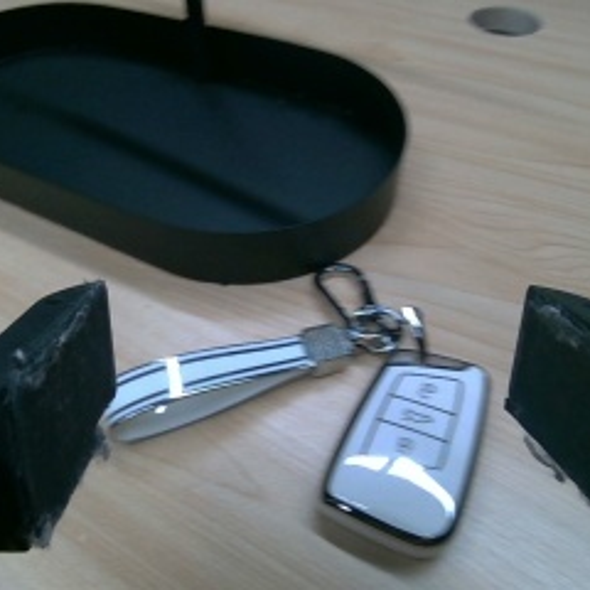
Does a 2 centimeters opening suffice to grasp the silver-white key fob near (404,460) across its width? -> No
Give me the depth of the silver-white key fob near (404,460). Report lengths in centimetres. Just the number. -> 15.7
